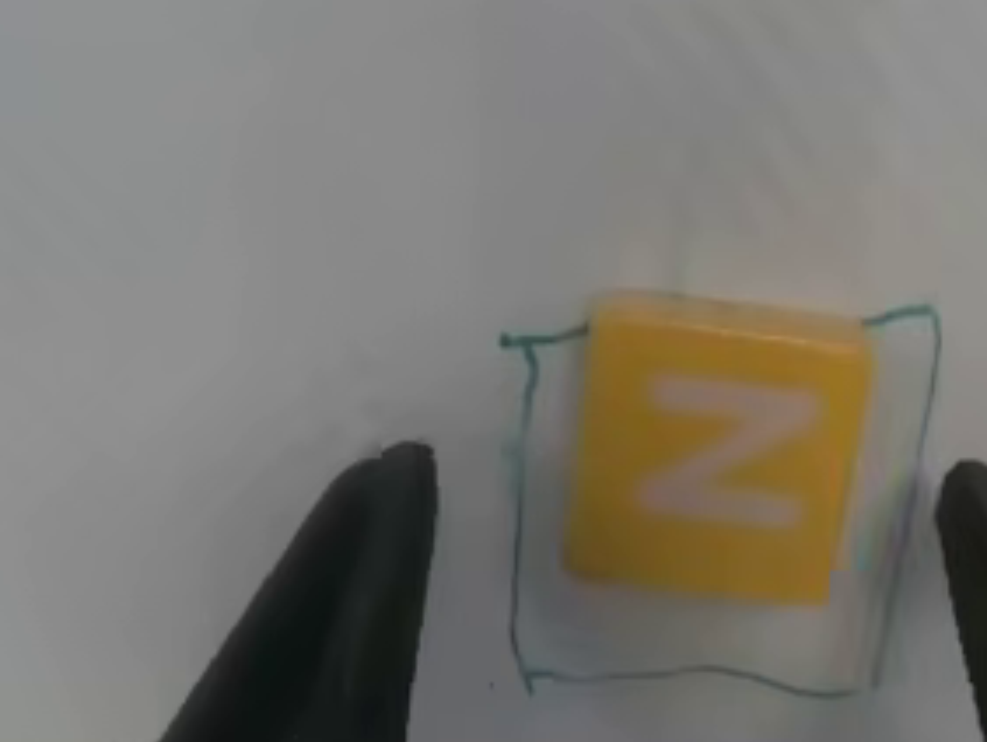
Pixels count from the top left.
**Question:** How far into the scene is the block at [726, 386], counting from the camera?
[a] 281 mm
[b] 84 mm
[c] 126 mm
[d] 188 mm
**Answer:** [c]

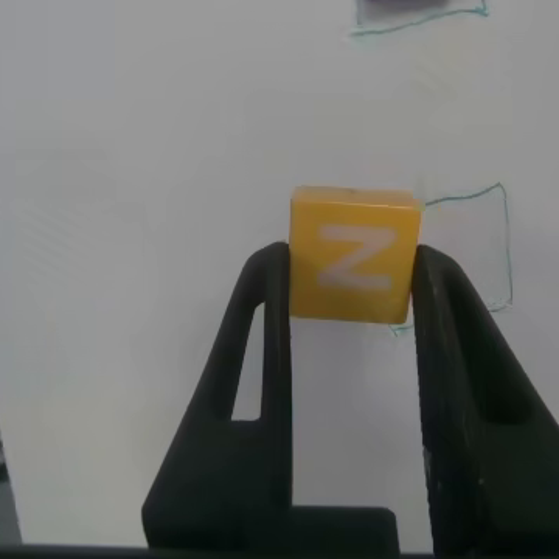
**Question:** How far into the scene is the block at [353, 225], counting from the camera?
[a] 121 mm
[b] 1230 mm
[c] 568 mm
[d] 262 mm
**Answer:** [a]

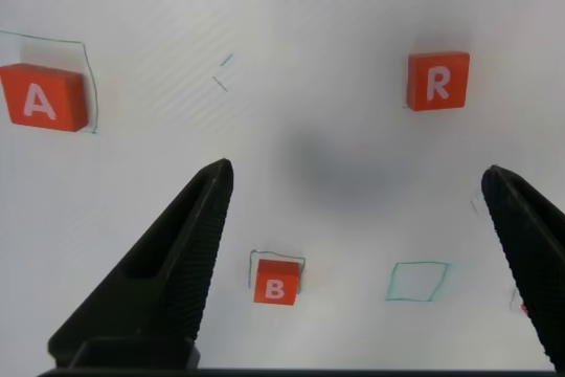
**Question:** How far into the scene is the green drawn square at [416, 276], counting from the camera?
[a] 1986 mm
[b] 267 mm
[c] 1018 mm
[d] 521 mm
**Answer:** [b]

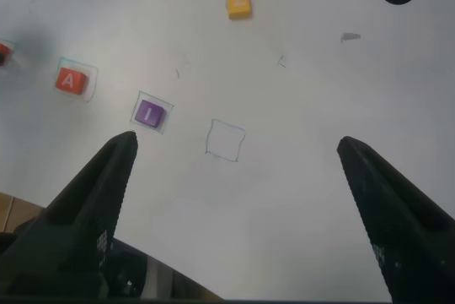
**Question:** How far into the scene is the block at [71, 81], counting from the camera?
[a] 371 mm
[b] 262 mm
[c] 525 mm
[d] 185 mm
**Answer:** [a]

